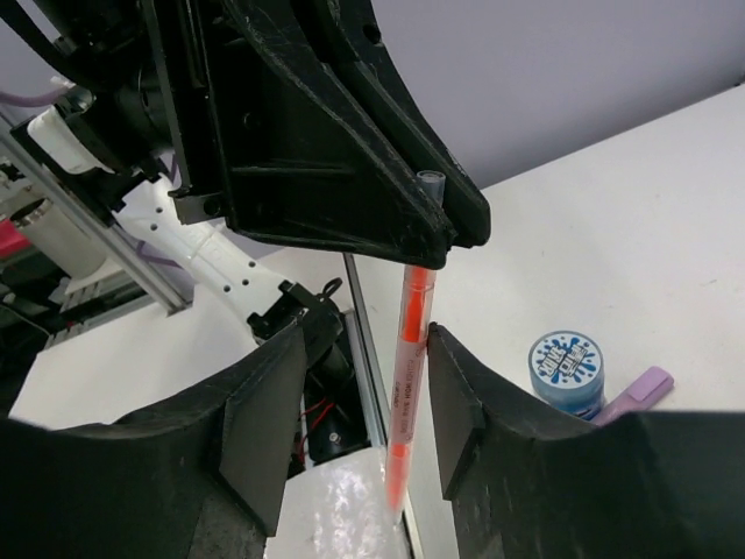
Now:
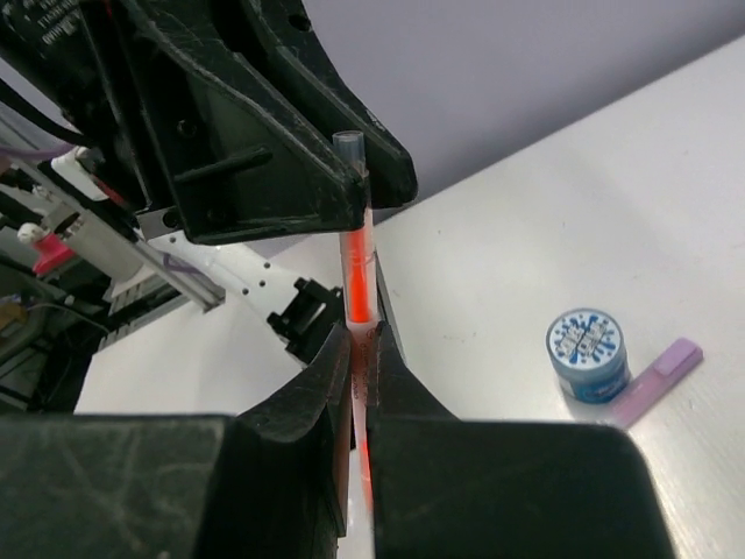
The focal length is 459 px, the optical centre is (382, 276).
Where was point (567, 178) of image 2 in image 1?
[547, 210]
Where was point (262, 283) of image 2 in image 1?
[245, 282]
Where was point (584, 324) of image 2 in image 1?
[566, 345]
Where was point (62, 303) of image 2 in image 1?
[1, 300]
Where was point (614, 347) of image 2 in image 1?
[594, 369]
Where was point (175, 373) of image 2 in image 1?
[131, 376]
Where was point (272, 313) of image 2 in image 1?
[254, 314]
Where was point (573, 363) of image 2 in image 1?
[554, 383]
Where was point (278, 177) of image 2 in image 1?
moved
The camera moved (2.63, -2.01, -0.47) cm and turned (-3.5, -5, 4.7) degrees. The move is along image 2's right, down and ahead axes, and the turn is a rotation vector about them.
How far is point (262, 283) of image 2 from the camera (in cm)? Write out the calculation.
Same point in image 1: (245, 282)
Lens distortion: small
Without the rotation = (245, 282) rotated by (3.5, 5, -4.7) degrees = (287, 263)
Parallax in x = 287 − 262 = 25 px
Pixels from centre = 287 − 382 = -95 px
Depth = (focal length × move right − pixels from centre × move ahead) ÷ parallax = (459 × 2.63 − (-95) × (-0.47)) ÷ 25 = (1207.17 − 44.65) ÷ 25 = 1162.52 ÷ 25 = 46.5 cm
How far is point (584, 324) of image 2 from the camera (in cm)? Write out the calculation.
Same point in image 1: (566, 345)
Lens distortion: small
Without the rotation = (566, 345) rotated by (3.5, 5, -4.7) degrees = (617, 301)
Parallax in x = 617 − 584 = 33 px
Pixels from centre = 617 − 382 = 235 px
Depth = (focal length × move right − pixels from centre × move ahead) ÷ parallax = (459 × 2.63 − 235 × (-0.47)) ÷ 33 = (1207.17 − (-110.45)) ÷ 33 = 1317.62 ÷ 33 = 39.9 cm
